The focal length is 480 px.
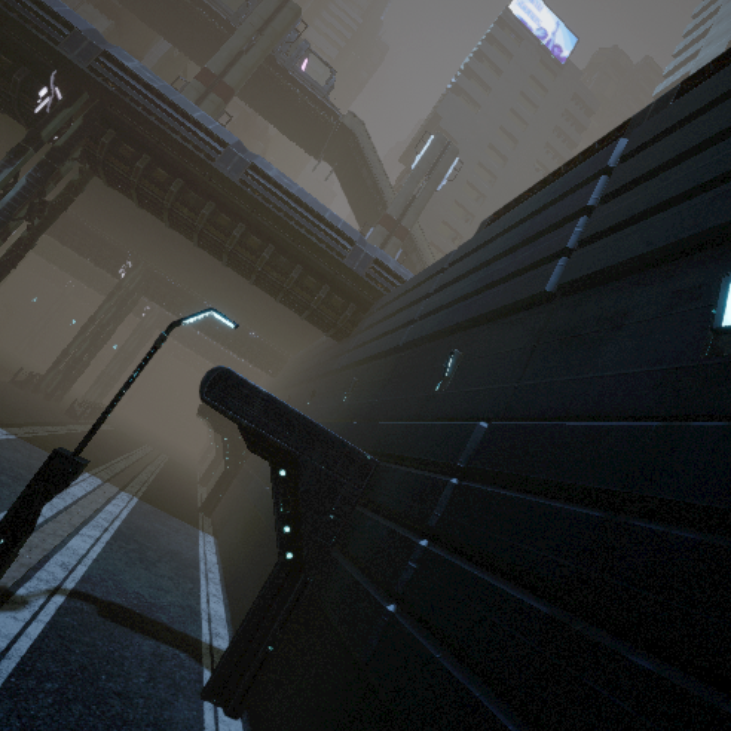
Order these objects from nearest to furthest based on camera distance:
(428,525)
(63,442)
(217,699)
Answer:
(428,525) < (217,699) < (63,442)

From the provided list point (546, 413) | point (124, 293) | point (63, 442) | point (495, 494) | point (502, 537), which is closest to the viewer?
point (502, 537)

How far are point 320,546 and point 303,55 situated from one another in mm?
38884

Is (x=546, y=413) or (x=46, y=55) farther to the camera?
(x=46, y=55)

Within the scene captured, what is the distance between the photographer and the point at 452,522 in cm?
601

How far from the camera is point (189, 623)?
10.7m

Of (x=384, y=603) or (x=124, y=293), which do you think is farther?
(x=124, y=293)

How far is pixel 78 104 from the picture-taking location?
59.5ft

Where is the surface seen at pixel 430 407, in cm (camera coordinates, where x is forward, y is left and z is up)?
(934, -129, -85)

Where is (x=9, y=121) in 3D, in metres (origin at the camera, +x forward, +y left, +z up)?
(25.28, 17.94, 12.33)

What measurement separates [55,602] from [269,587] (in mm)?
3758

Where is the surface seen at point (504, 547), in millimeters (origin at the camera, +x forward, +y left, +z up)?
(4923, -1479, -1932)

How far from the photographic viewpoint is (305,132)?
1455 inches

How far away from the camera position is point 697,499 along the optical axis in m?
3.44

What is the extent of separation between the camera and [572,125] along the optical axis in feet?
198

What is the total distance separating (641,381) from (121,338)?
76.1 metres

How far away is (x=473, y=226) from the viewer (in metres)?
53.1

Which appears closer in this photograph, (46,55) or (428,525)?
(428,525)

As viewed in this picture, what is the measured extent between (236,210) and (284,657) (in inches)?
621

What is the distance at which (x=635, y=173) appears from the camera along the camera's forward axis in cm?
730

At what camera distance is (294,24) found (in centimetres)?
3265

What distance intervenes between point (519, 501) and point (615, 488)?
3.96 ft

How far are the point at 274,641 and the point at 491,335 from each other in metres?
6.71
